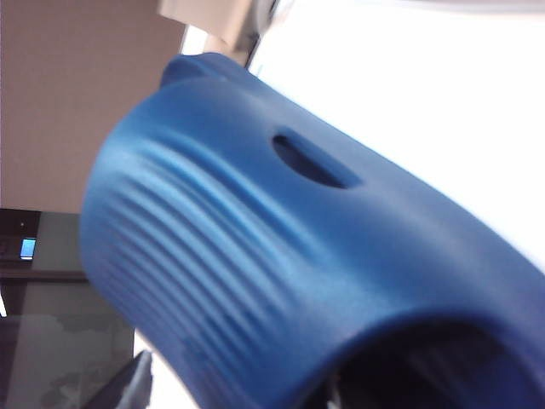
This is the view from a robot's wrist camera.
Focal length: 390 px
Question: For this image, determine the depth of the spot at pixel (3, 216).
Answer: approx. 2.65 metres

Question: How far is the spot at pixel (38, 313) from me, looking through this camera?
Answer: approx. 2.40 metres

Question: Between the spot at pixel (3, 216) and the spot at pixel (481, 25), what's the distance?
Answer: approx. 3.19 metres

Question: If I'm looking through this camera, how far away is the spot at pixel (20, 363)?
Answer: approx. 2.22 metres

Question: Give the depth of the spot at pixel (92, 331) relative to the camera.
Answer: approx. 2.49 metres

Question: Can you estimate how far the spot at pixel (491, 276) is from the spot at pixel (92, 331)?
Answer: approx. 2.82 metres

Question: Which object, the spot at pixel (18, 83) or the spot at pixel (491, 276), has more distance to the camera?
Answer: the spot at pixel (18, 83)

